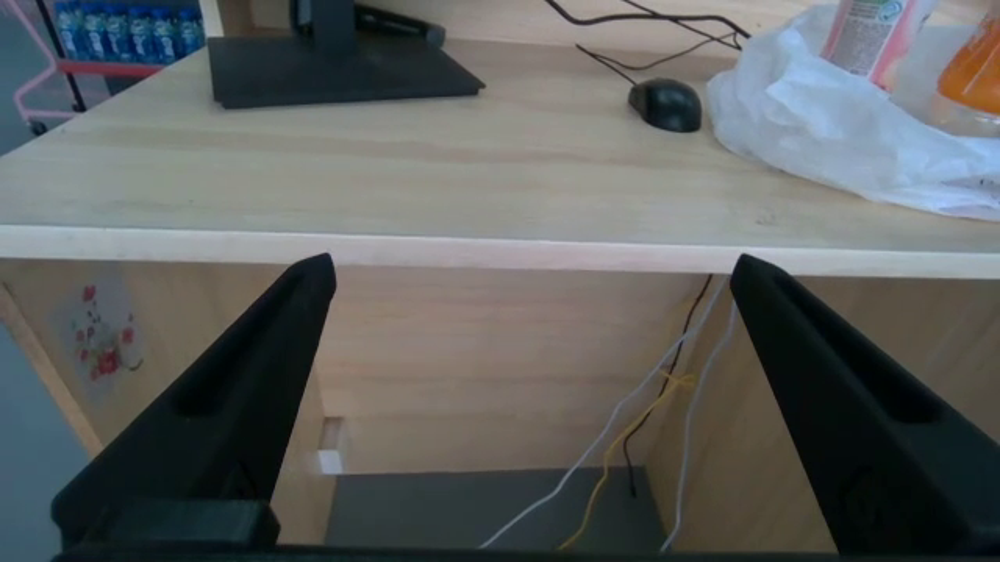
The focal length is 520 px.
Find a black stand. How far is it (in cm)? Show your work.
Location: (335, 64)
Opposite edges: (210, 58), (436, 45)
Size in the image = √((436 - 210)² + (58 - 45)²) = 226 px
True size ≈ 22.0 cm
Depth = focal length · true size / size in the image = 520 · 22.0 / 226 = 50.6 cm
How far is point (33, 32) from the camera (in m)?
1.34
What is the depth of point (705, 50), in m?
0.66
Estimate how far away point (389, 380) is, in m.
0.99
